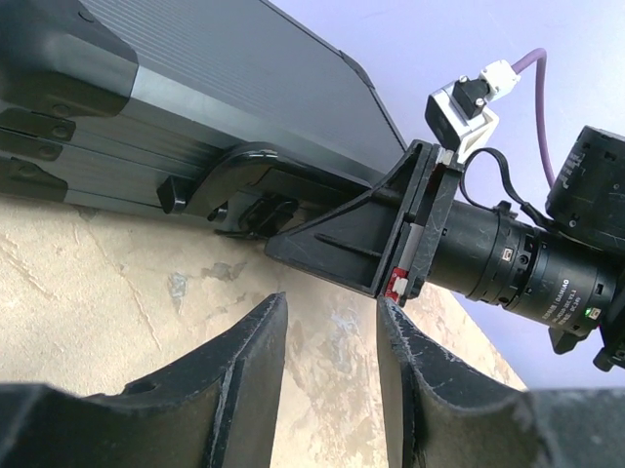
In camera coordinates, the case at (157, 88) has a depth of 0.20 m.
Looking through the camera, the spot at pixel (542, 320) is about 0.24 m away.
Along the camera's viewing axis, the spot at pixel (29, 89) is 0.17 m out.
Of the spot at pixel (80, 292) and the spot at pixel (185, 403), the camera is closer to the spot at pixel (185, 403).
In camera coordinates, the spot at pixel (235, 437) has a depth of 0.08 m.
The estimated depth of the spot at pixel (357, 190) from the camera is 0.28 m.
